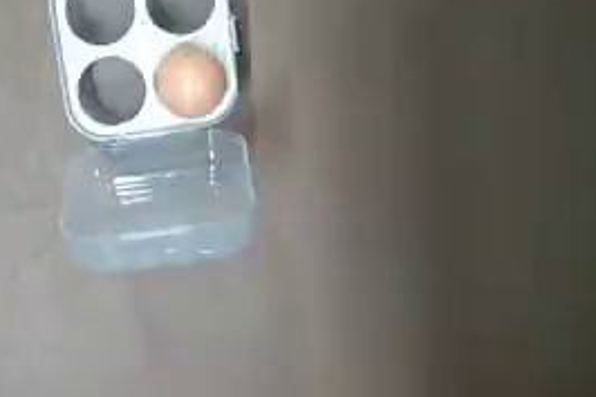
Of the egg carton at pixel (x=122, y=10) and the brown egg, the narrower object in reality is the brown egg.
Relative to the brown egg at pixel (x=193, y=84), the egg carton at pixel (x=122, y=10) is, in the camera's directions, 4cm to the left, 5cm up and 3cm forward.
